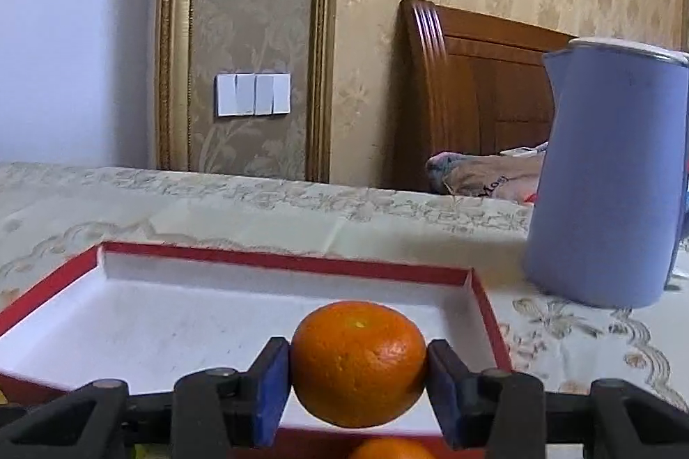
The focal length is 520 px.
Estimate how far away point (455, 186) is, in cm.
119.7
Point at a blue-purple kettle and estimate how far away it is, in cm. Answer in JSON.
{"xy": [609, 219], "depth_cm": 41.4}
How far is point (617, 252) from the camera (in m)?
0.415
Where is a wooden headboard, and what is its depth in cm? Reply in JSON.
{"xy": [474, 84], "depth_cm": 138.4}
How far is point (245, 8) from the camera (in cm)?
103.3
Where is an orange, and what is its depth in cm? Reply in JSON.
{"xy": [358, 358], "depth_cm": 12.9}
